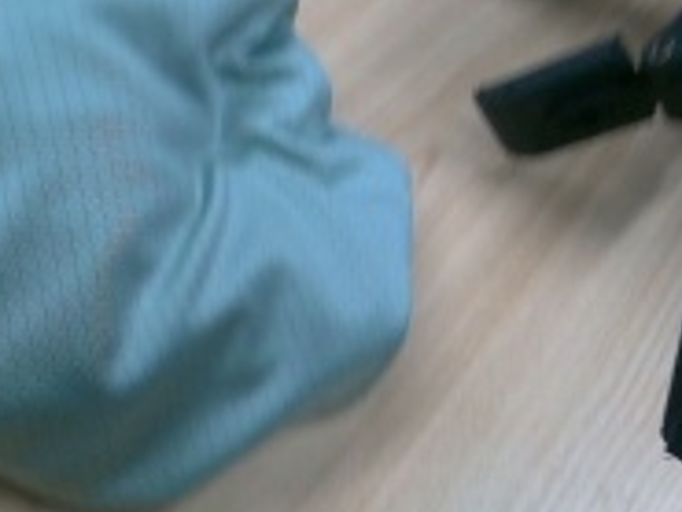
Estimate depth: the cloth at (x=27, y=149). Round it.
13 cm

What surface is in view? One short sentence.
It is a light surface with a wood-grain look.

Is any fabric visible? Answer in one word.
Yes

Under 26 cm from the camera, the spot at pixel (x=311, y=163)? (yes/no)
yes

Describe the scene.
A crumpled blue-teal fabric item fills the left side of the view, resting on a light wood-grain surface. Black parts, likely the gripper's fingers, reach in from the right edge. The image is somewhat blurry.

